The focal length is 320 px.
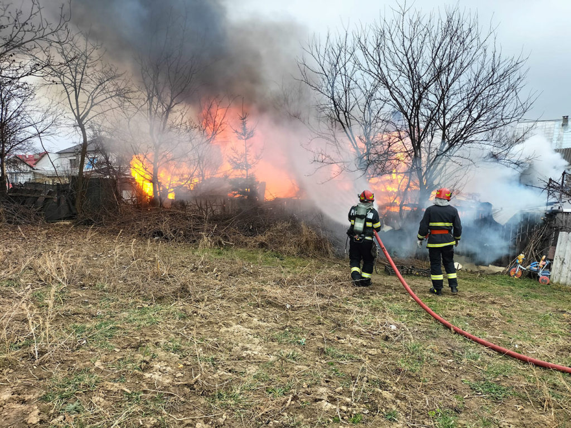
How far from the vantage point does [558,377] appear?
2471 mm

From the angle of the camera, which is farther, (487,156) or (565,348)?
(487,156)

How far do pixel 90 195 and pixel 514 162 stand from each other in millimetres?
12622

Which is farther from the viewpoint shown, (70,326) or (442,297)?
(442,297)

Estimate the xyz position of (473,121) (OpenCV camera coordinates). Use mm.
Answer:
(3866, -1907, 6594)

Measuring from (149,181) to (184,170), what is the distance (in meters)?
1.24

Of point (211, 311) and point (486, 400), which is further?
point (211, 311)

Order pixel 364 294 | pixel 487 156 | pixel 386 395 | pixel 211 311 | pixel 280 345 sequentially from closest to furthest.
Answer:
pixel 386 395, pixel 280 345, pixel 211 311, pixel 364 294, pixel 487 156

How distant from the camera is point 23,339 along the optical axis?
99.1 inches

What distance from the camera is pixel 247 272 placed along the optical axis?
5449 mm

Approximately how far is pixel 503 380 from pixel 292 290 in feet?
8.42

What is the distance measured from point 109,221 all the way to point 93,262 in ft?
16.8

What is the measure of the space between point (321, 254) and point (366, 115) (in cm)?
375

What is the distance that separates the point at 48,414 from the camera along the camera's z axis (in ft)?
5.71

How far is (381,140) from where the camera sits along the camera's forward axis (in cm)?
797

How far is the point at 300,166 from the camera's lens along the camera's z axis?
36.4 ft

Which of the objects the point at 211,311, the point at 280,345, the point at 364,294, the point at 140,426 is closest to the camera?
the point at 140,426

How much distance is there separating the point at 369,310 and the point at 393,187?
522cm

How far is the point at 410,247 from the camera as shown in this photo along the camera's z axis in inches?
312

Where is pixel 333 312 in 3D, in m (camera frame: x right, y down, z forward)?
(0.56, 1.14, 3.71)

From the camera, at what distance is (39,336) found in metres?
2.56

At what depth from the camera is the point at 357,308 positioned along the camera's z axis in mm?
3822

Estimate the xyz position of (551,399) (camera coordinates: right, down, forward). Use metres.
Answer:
(1.79, 1.24, 2.15)
